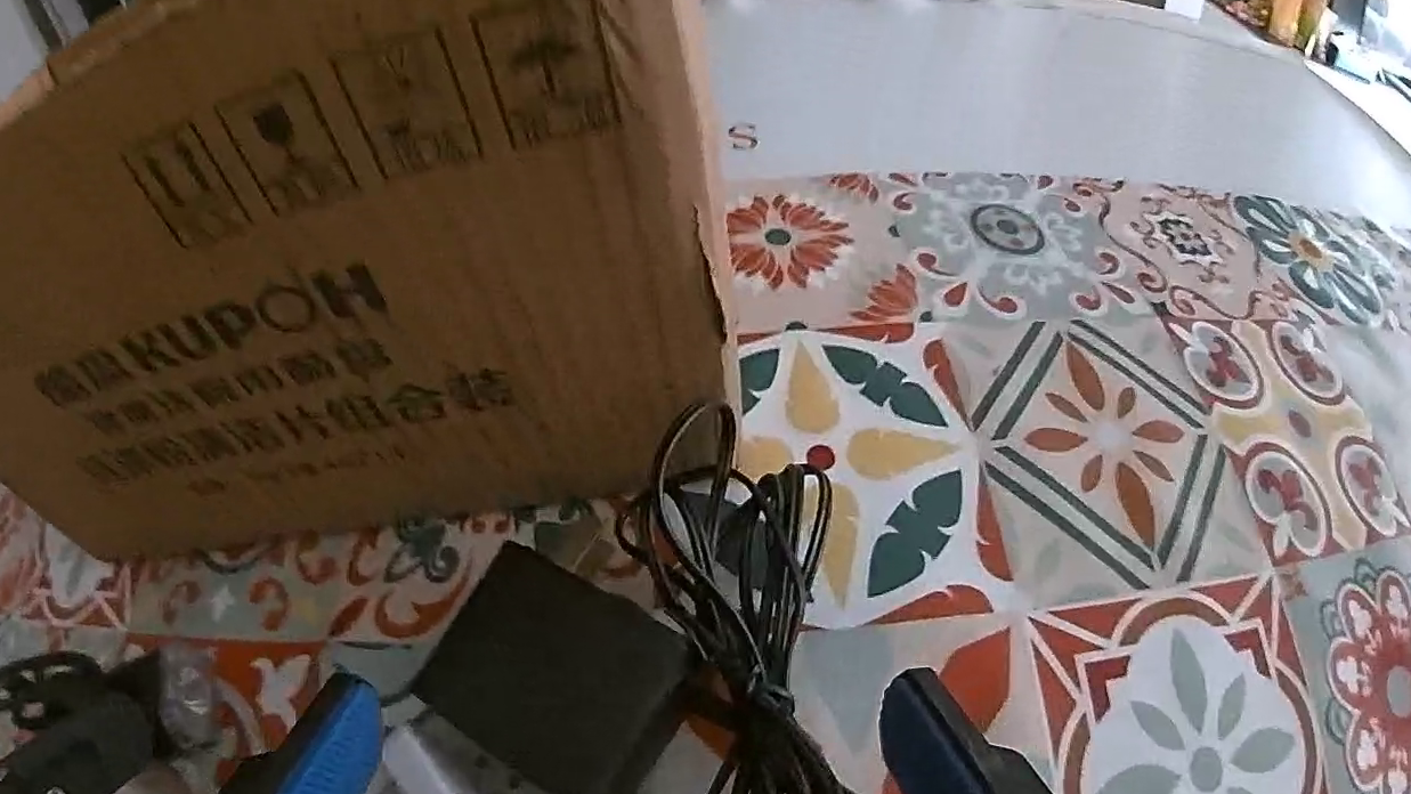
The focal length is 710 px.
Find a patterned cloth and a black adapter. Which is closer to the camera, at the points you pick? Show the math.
Patterned cloth: at (1185, 471), depth ≈ 16.0 cm
Black adapter: at (551, 667), depth ≈ 13.7 cm
Depths: 13.7 < 16.0
Closer: black adapter
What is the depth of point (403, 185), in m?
0.101
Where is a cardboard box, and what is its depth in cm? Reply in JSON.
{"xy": [355, 229], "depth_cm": 10.8}
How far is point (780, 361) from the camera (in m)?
0.207
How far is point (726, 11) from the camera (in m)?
0.389
